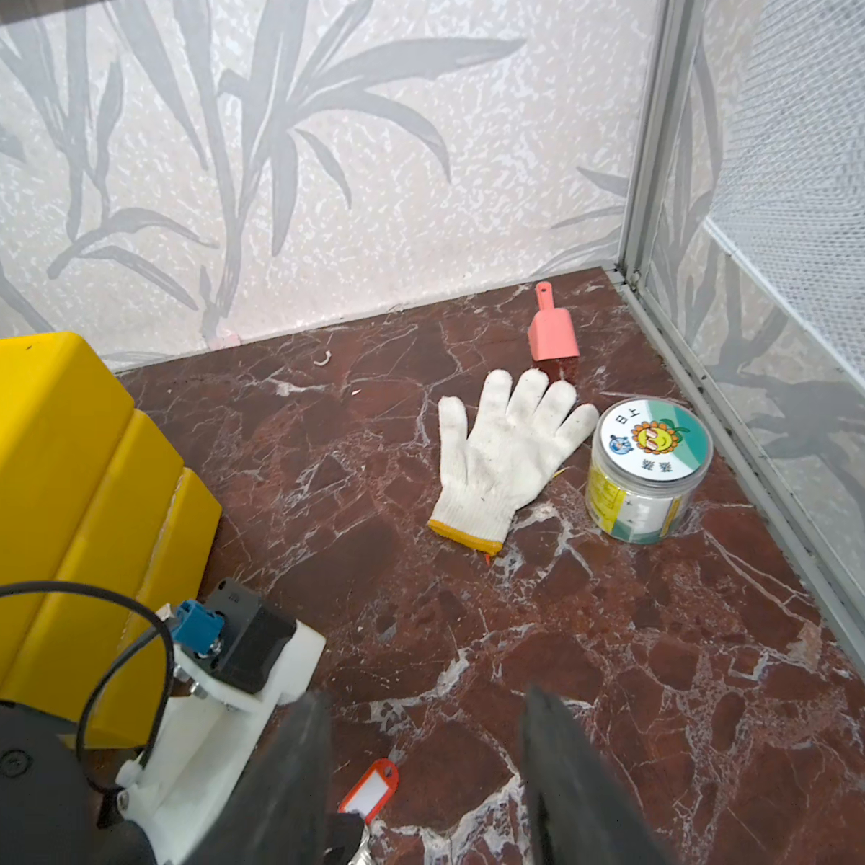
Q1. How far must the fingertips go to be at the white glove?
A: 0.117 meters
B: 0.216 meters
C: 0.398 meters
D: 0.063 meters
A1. C

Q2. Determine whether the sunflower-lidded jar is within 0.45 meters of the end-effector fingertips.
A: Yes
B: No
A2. A

